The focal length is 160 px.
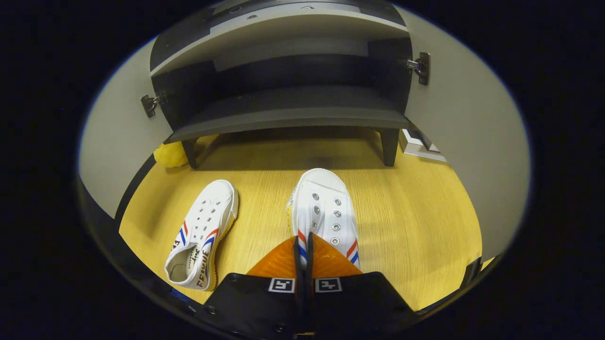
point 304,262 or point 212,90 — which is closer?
point 304,262

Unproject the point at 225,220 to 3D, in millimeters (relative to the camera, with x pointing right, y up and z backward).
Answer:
(-112, -76, -184)

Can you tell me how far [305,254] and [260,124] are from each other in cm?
18.3

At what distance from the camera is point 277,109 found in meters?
0.21

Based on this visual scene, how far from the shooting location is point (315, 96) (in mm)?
254

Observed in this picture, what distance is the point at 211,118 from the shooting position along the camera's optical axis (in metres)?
0.23

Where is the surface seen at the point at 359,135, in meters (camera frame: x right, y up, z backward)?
(0.139, 0.109, -0.351)

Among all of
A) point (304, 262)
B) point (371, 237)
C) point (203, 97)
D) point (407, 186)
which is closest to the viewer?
point (304, 262)

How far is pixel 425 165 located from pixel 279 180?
1.073 feet

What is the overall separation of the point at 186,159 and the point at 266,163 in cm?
23.8

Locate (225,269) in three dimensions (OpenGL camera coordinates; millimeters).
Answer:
(-113, -157, -152)

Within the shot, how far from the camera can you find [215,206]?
19.2cm

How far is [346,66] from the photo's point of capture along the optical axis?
0.979ft

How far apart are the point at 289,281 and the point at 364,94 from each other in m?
0.35

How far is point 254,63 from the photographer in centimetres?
30.4

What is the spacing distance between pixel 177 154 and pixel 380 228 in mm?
474

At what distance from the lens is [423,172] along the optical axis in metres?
0.25

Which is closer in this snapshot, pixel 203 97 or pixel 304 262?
pixel 304 262

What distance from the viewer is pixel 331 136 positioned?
35.3cm

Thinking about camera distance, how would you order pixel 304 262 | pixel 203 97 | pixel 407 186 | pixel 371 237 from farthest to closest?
pixel 203 97 → pixel 407 186 → pixel 371 237 → pixel 304 262

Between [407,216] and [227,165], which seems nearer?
[407,216]

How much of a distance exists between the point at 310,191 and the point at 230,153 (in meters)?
0.27

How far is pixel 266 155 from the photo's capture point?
1.049 feet
